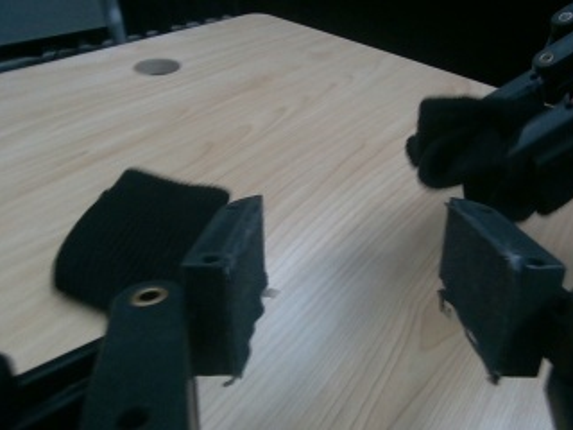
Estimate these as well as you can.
- How far back from the point at (570, 309) is the point at (294, 273) along the optical axis in inches?
- 6.5 in behind.
- Quick one: depth of the point at (136, 258) in inches?
- The point at (136, 258) sits about 8.4 in away.
- In this image, is the point at (269, 380) over 5.2 in away from the camera?
- yep
- Depth order question: does the point at (532, 223) come after the point at (419, 319) going away from the camera?
- yep
